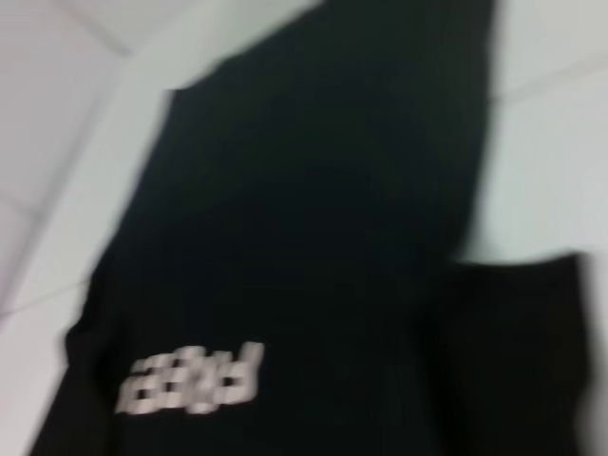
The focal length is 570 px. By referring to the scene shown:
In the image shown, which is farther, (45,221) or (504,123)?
(45,221)

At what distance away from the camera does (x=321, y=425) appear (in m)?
0.371

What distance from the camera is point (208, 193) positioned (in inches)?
25.27

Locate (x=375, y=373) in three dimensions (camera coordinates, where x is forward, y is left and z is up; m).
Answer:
(0.362, -0.041, -0.091)

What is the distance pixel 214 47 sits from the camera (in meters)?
0.884

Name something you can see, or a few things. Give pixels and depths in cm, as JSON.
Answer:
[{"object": "shirt", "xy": [313, 238], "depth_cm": 47.4}]

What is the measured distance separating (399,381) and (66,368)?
0.447 meters

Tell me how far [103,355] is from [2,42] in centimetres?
72.2

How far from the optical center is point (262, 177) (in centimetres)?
58.1

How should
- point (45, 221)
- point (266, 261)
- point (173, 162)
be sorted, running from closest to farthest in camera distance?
point (266, 261)
point (173, 162)
point (45, 221)

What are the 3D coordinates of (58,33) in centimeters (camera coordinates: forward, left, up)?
(113.0, 48.8, 38.0)

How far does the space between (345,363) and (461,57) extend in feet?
0.871

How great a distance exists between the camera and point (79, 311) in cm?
70.2

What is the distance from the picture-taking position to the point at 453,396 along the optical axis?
0.318 m

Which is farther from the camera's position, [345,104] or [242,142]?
[242,142]

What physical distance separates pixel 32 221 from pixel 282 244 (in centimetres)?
70.2

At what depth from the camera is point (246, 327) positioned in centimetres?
47.2

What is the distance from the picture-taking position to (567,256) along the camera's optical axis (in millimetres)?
318
